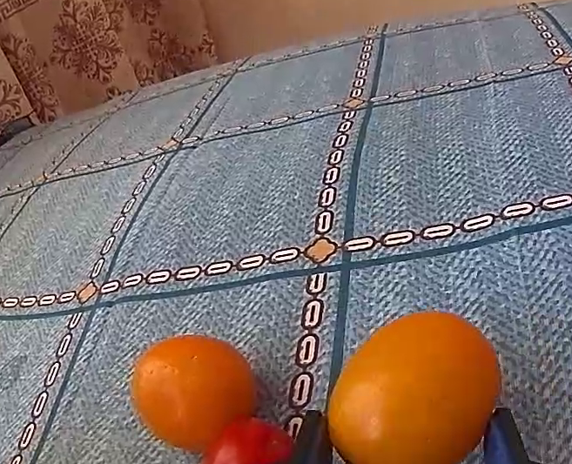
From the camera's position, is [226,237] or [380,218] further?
[226,237]

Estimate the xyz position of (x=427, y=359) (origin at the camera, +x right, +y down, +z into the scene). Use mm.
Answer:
(28, 25, 102)

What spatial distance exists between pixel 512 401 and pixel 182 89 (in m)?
0.402

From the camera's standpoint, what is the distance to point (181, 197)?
291mm

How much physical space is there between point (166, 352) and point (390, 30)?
34.3 centimetres

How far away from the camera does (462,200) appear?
0.688 feet

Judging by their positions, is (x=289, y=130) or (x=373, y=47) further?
(x=373, y=47)

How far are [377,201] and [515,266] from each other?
73 millimetres

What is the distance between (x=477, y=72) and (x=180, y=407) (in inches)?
9.90

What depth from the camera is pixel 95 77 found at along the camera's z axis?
781 mm

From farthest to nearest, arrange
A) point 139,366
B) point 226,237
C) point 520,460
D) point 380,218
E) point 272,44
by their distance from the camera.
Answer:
point 272,44, point 226,237, point 380,218, point 139,366, point 520,460

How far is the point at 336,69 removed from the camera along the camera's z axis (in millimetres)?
375

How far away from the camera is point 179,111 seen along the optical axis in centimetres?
40.9

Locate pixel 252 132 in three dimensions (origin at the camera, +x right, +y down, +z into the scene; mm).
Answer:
(-22, -61, 330)

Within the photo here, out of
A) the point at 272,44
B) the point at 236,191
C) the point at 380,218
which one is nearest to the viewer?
the point at 380,218

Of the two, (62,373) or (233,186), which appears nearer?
(62,373)

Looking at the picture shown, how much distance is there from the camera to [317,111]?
1.058 feet

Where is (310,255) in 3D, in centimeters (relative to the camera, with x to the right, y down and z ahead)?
(1.0, 1.0, 21.8)

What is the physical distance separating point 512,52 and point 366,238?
0.182 metres

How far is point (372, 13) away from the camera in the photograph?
994 millimetres

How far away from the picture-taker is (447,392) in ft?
0.322

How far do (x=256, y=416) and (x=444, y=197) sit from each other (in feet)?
0.382

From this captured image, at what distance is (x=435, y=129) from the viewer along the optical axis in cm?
25.8
